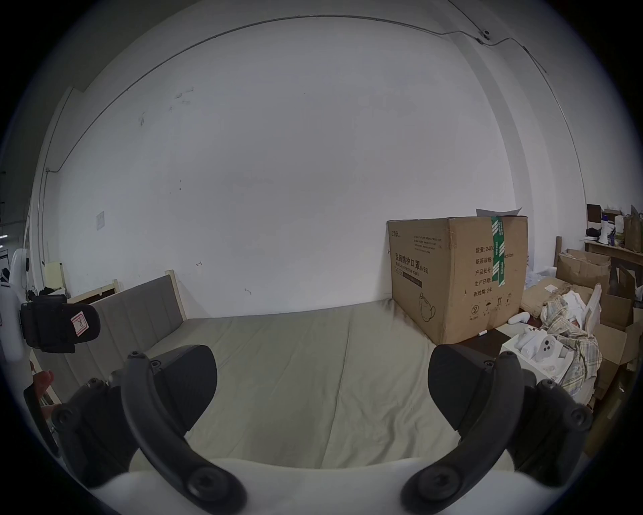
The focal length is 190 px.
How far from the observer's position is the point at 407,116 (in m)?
1.014

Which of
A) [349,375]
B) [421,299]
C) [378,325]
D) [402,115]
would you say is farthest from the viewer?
[402,115]

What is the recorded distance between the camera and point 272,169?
3.496 feet

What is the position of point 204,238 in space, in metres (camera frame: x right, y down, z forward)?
(-0.773, -0.130, 1.109)

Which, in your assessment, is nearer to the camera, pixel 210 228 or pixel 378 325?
pixel 378 325

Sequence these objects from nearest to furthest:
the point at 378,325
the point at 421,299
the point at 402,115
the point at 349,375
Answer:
1. the point at 349,375
2. the point at 421,299
3. the point at 378,325
4. the point at 402,115

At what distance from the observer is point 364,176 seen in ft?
3.563

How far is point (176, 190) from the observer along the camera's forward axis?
104.9 centimetres

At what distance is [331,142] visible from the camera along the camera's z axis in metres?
1.049

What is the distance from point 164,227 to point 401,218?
166.4 cm

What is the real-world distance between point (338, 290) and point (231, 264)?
0.705m

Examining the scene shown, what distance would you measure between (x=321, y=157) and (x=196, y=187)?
85.7cm

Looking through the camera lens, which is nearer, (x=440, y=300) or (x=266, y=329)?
(x=440, y=300)

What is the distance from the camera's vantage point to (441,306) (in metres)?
0.612

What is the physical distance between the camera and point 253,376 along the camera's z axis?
59.4 cm

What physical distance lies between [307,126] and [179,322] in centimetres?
160.3

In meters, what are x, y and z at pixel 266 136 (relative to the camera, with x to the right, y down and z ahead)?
(-0.349, -0.772, 1.030)

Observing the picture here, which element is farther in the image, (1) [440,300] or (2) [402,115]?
(2) [402,115]

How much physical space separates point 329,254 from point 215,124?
48.30 inches

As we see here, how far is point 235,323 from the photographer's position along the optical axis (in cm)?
106.3

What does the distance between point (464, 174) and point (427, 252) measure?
0.966 metres

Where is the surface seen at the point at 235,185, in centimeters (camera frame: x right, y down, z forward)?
(-54.3, -45.5, 106.9)

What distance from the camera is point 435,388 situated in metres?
0.066
